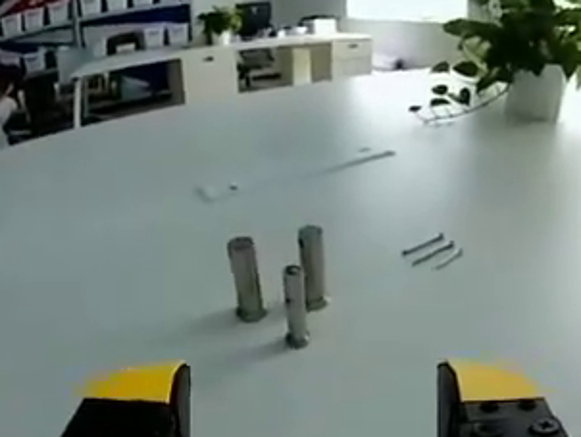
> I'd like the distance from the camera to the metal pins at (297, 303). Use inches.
Roughly 10.4in.
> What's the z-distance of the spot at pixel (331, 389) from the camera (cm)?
24.2cm or so.
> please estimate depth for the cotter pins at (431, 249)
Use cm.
37.2cm or so.
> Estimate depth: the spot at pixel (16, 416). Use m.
Close to 0.212m.
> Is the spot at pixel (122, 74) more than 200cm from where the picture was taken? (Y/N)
Y
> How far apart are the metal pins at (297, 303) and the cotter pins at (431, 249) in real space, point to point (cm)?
It's about 17.1cm.
